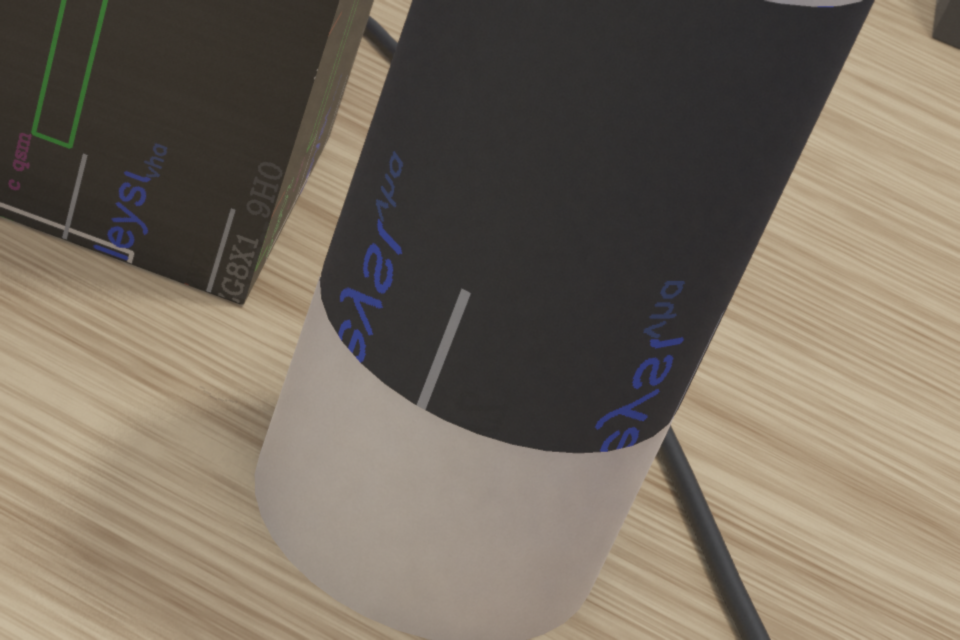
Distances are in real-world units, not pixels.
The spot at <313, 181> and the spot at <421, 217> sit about 13.7cm from each other.
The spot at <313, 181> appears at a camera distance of 40.2cm.
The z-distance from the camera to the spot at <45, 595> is 28.1cm.
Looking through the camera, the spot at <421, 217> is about 26.8cm away.
